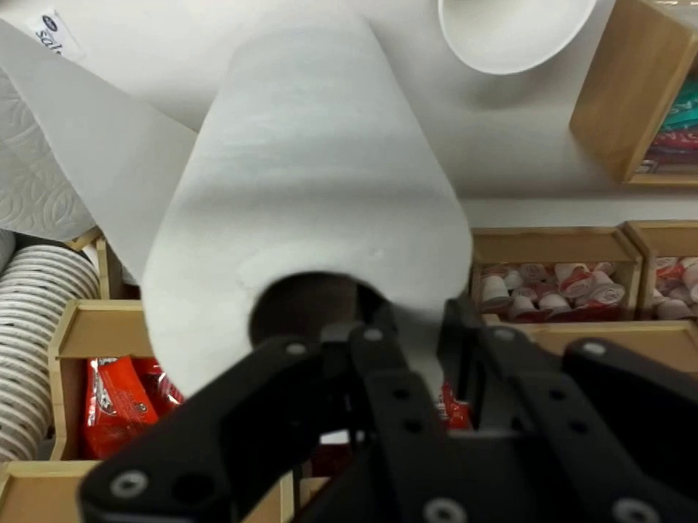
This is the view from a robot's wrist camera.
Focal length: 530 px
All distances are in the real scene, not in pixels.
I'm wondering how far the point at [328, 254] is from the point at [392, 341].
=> Best guess: 0.03 metres.
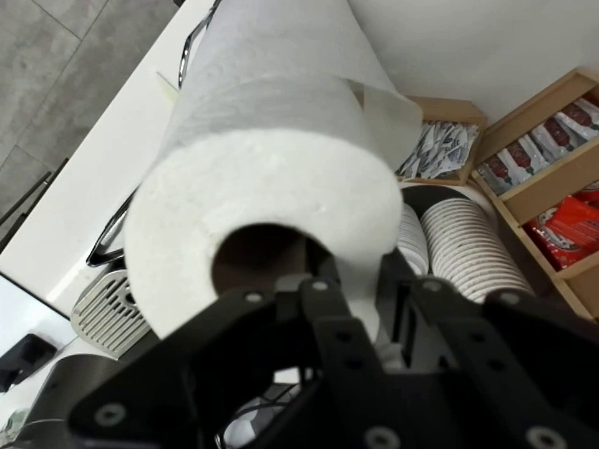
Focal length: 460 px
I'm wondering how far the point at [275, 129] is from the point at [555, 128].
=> Best guess: 0.54 metres.
